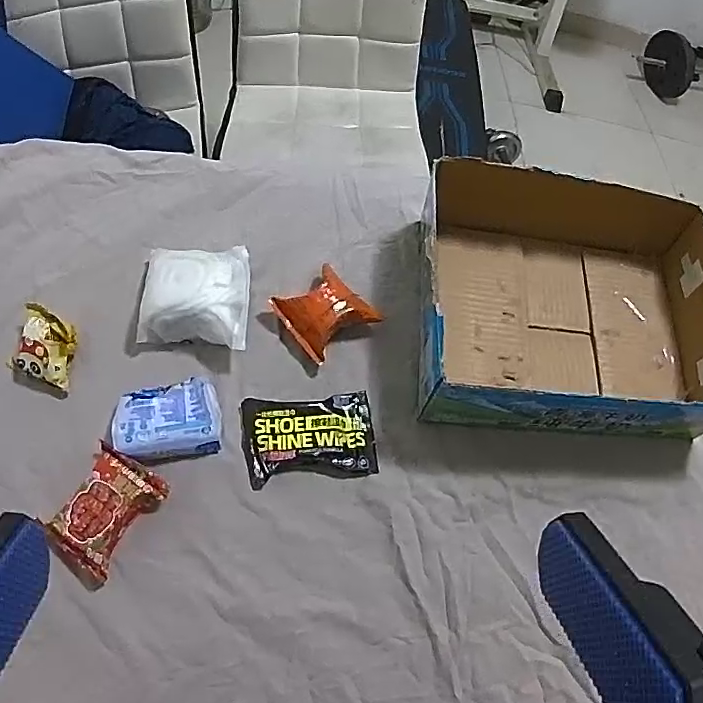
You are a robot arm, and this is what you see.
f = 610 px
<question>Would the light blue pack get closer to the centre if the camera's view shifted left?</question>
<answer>yes</answer>
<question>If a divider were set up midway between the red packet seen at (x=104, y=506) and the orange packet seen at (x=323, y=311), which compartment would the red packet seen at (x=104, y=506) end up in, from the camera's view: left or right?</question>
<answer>left</answer>
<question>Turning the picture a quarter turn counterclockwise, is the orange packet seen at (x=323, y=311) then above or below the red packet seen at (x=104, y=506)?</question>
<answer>above</answer>
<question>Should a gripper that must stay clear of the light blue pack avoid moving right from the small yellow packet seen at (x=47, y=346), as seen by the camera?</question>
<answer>yes</answer>
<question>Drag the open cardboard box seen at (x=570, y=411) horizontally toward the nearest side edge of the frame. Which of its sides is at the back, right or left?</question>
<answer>left</answer>
